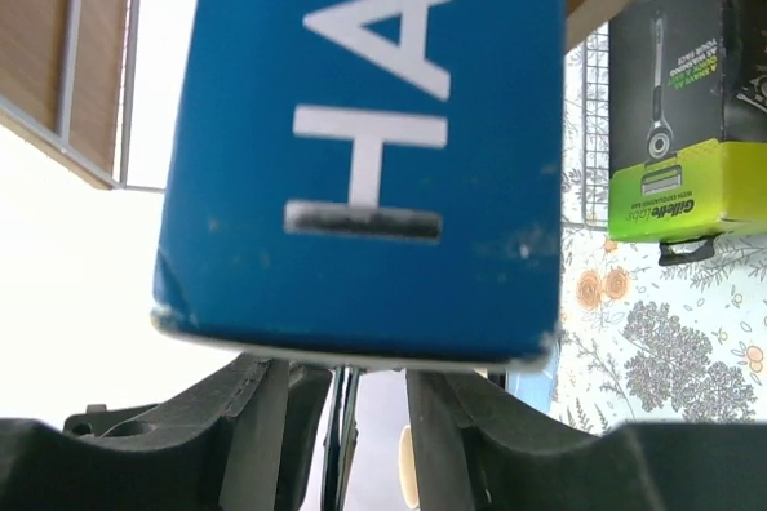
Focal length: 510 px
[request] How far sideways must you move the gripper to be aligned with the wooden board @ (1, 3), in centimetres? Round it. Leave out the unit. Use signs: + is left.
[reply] 13
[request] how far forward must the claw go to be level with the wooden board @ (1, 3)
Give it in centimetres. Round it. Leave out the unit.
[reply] 11
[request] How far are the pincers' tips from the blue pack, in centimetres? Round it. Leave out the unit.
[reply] 9
